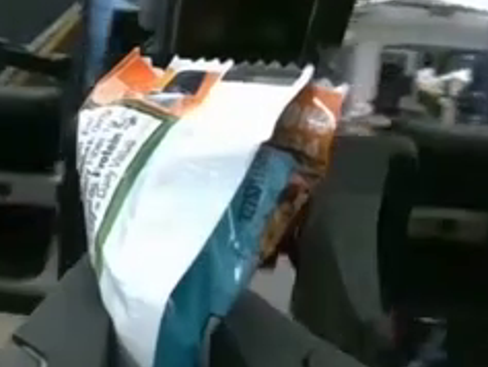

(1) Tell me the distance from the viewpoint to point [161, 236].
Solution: 9.4 centimeters
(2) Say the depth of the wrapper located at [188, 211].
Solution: 9.7 centimeters
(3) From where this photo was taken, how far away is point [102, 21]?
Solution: 96.8 centimeters
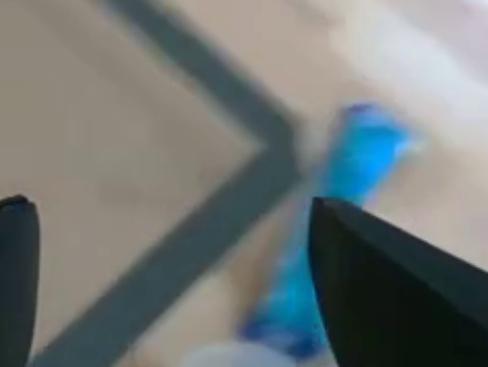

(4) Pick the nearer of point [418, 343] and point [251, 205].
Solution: point [418, 343]
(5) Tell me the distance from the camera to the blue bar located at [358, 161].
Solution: 32.7 centimeters
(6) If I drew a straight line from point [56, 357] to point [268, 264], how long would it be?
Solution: 10.2 centimeters
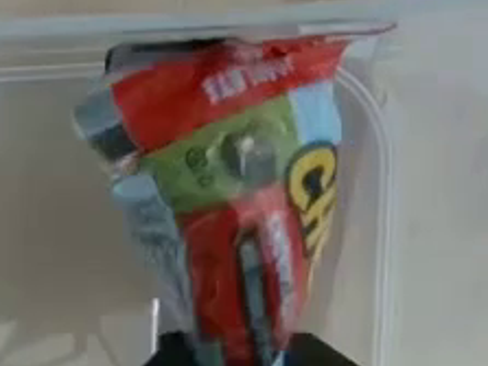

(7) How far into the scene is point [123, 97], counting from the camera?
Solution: 9.2 centimeters
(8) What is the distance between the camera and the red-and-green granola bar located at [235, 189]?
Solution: 9.1 centimeters
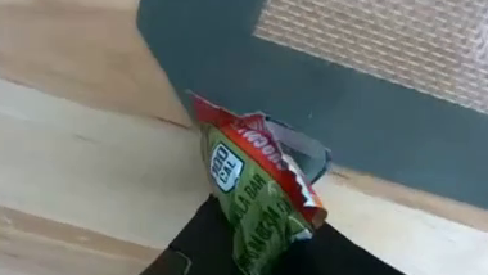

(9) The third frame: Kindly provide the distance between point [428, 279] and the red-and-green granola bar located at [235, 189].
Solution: 6.7 centimeters
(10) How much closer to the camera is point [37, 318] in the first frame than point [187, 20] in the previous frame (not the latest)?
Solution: 4.4 centimeters
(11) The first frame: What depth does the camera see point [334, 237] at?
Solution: 18.1 centimeters
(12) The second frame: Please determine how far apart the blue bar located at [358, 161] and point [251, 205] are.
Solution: 5.4 centimeters
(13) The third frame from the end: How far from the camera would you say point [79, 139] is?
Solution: 32.3 centimeters
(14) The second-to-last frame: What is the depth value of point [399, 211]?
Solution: 13.8 centimeters
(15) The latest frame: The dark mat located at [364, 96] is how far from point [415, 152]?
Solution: 2.3 centimeters
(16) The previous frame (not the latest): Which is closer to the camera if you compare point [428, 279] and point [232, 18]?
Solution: point [232, 18]
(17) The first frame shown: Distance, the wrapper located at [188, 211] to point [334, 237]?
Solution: 8.9 centimeters
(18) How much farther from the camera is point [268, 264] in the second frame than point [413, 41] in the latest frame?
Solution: 22.0 centimeters
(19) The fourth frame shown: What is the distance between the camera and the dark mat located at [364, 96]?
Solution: 10.3 centimeters
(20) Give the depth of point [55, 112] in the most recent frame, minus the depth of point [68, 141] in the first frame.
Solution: -10.3 centimeters
